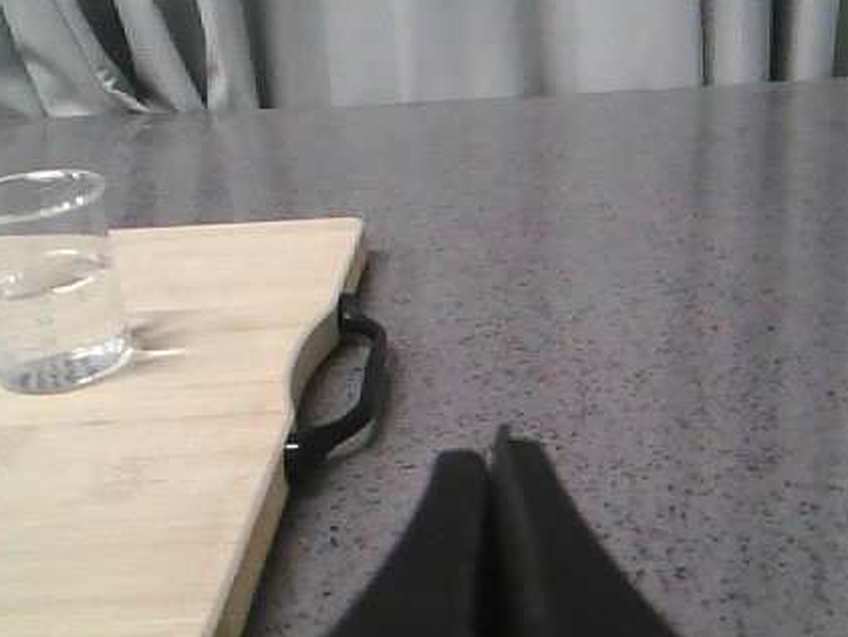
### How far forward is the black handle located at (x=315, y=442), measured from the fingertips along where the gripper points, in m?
0.154

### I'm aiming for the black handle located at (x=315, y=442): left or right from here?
left

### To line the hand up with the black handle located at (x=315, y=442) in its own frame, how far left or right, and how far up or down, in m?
0.052 to the left, 0.084 down

